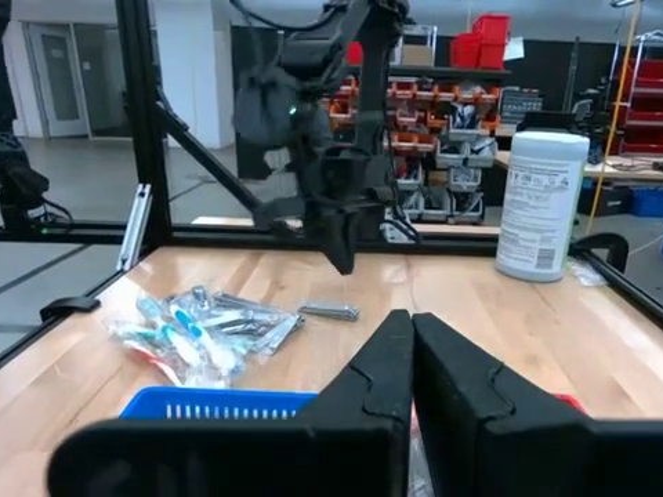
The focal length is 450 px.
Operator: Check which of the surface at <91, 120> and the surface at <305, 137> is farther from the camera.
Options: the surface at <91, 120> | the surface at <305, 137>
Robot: the surface at <91, 120>
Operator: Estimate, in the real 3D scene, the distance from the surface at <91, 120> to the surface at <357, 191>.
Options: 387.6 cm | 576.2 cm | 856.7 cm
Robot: 576.2 cm
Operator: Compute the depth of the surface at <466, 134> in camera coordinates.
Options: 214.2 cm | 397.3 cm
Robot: 214.2 cm
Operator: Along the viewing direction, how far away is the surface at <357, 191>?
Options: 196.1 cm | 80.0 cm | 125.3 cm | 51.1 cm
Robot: 51.1 cm
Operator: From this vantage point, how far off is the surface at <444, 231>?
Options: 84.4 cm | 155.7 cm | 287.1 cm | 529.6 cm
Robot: 84.4 cm
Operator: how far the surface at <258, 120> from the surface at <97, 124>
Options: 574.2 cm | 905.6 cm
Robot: 574.2 cm
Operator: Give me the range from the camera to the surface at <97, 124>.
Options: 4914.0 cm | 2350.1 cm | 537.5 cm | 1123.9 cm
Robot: 537.5 cm
